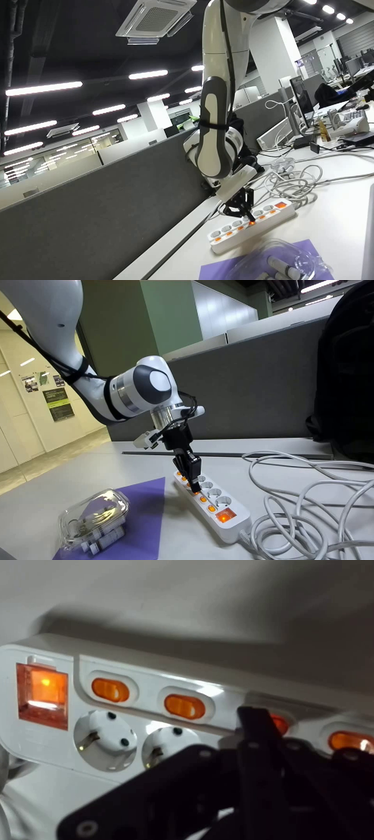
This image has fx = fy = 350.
**camera to the large orange switch at 43,692 distance pls
Reply in plain English.**
In camera coordinates, the large orange switch at 43,692 has a depth of 20.0 centimeters.

**If you stretched a string from point 62,631 straight to the large orange switch at 43,692, how long would it be? Reply in plain English.**
Between point 62,631 and the large orange switch at 43,692, the distance is 4.9 centimeters.

**Looking from the camera, how much further away is point 97,658 than point 60,831? Reply in plain English.**
With point 60,831 set to zero depth, point 97,658 sits at 10.3 centimeters.

**From the camera, how far is point 30,577? Reply in plain English.**
The distance from the camera to point 30,577 is 22.0 centimeters.

**How far back from the lens is point 62,631? Reply in plain English.**
In camera coordinates, point 62,631 has a depth of 22.7 centimeters.

